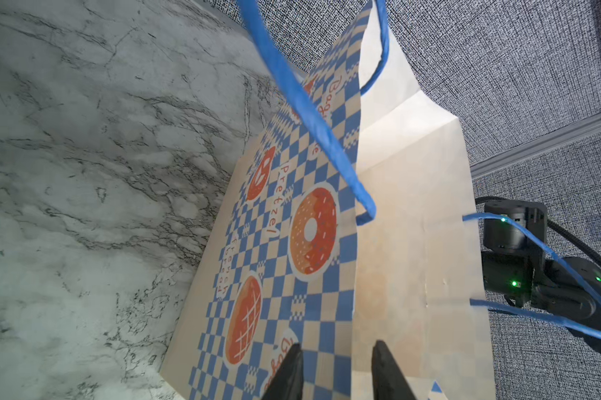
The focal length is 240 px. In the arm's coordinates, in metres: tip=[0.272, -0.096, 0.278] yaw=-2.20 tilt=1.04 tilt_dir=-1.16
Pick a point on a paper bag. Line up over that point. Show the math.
Paper bag: pixel (278, 291)
Where the gripper would land: (333, 349)
Offset right in the image ≈ 0.000 m
Offset up in the image ≈ 0.024 m
Image right, in the arm's axes = (cos(yaw), sin(yaw)) = (cos(-2.20), sin(-2.20)) = (-0.589, -0.808)
Image up, in the arm's axes = (-sin(yaw), cos(yaw)) = (0.808, -0.589)
Move = offset right × image right + offset up × image up = 0.000 × (-0.589, -0.808) + 0.024 × (0.808, -0.589) = (0.019, -0.014) m
New position = tip + move = (0.272, -0.096) + (0.019, -0.014) = (0.291, -0.110) m
Distance to move = √(0.019² + (-0.014)²) = 0.024 m
Lined up before moving (within 0.02 m)? 0.024 ≥ 0.02, so no
